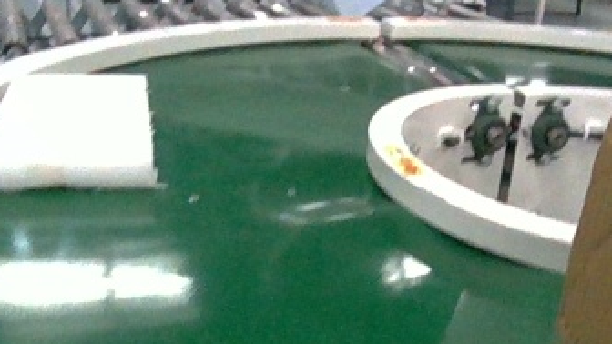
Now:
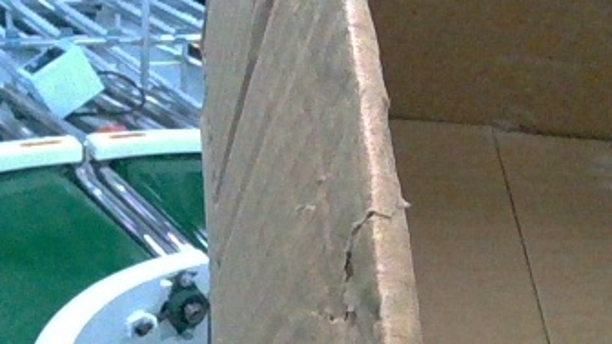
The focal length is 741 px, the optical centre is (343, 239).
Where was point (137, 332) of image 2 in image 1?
[446, 143]
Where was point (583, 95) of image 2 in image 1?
out of view
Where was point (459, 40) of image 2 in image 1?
out of view
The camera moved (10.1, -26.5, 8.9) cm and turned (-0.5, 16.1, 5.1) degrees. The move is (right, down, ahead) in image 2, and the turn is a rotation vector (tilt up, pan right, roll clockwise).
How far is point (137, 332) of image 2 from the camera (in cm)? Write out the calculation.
In image 1: (446, 143)
Lens distortion: small
Without the rotation = (446, 143) rotated by (0.5, -16.1, -5.1) degrees = (227, 137)
Disparity in y = 137 - 332 = -195 px
Pixels from centre = 137 - 239 = -102 px
Depth = (focal length × move down - pixels from centre × move ahead) / disparity = (741 × (-26.5) - (-102) × 8.9) / (-195) = (-19636.5 - (-907.8)) / (-195) = -18728.7 / (-195) = 96.0 cm
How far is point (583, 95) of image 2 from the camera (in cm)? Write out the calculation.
In image 1: out of view, so can't triangulate
Estimated depth ≈ 36.3 cm
